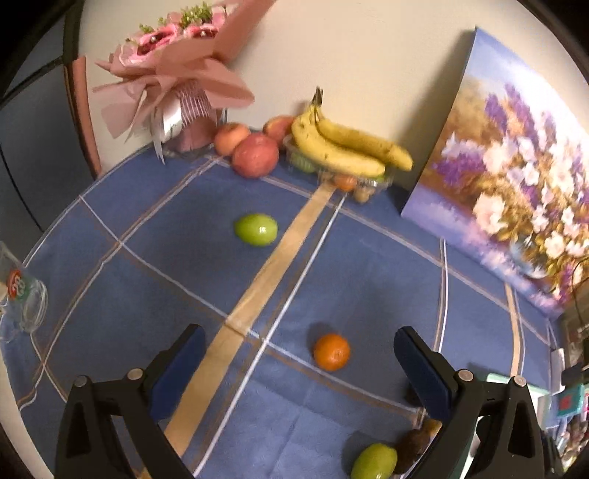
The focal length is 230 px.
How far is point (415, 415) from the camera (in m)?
0.180
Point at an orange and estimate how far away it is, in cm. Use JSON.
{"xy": [331, 352], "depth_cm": 19.0}
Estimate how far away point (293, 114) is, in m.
0.383
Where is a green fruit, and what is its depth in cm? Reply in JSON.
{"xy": [256, 229], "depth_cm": 25.2}
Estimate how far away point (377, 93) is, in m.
0.300
